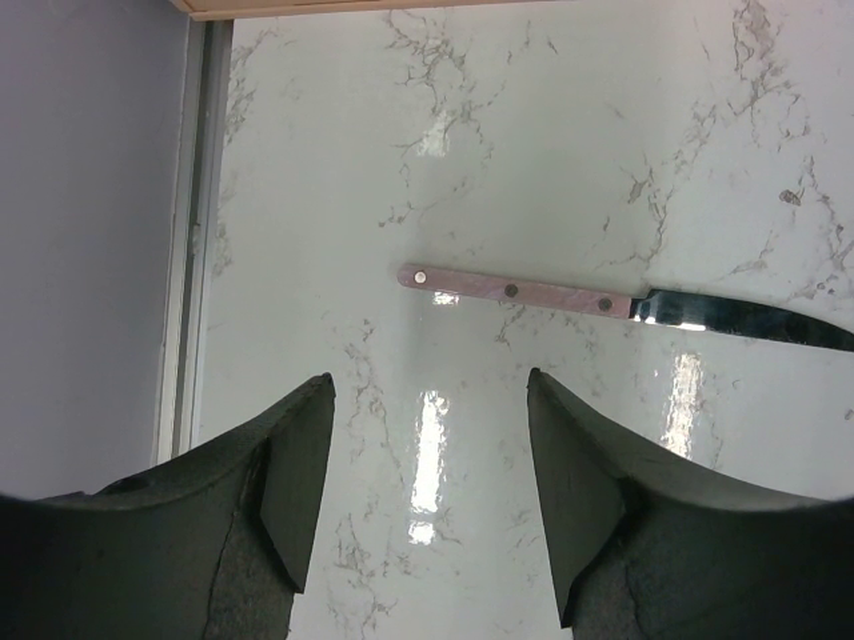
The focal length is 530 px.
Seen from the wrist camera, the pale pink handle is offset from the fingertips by 4 centimetres right.
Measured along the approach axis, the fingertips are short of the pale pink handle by 10 centimetres.
